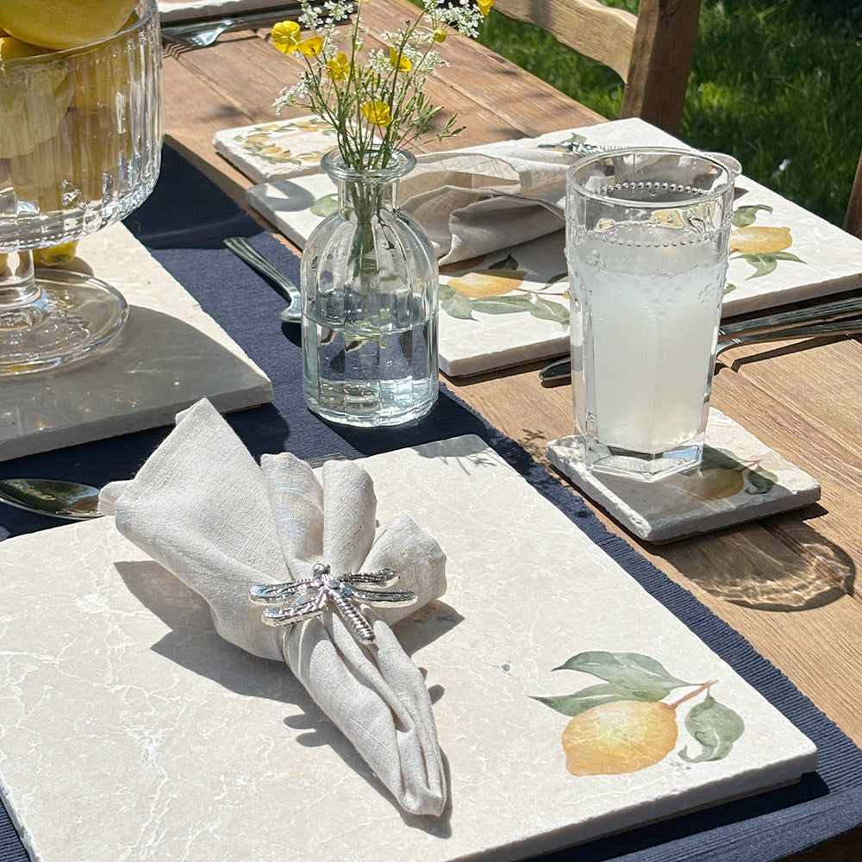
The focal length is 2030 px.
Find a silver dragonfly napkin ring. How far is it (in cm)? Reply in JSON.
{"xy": [333, 594], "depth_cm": 83.7}
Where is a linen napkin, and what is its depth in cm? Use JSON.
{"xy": [283, 545], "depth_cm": 86.5}
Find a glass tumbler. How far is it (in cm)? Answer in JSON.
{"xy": [646, 302], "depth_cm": 96.2}
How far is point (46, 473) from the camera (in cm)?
101.5
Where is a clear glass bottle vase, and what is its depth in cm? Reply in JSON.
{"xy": [369, 302], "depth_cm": 104.6}
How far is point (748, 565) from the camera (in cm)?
93.6
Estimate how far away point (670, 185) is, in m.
1.003
